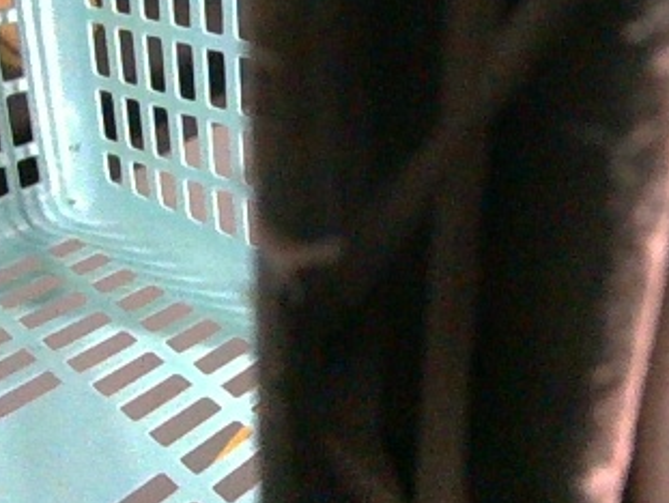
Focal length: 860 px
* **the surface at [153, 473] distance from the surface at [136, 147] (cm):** 14.5
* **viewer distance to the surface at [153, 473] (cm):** 26.2
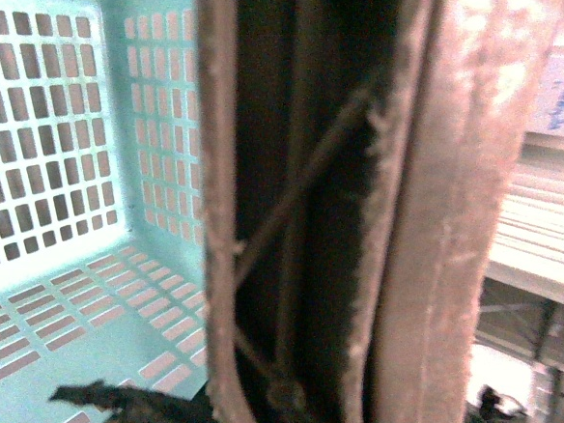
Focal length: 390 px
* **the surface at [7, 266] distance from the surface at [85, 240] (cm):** 5.7
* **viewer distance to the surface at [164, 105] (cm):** 26.9
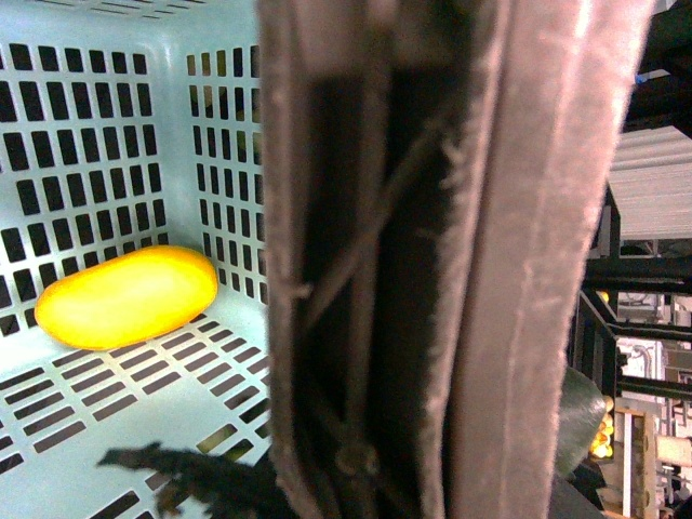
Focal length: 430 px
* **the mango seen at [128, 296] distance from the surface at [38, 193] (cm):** 8.2
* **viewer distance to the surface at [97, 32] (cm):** 25.3
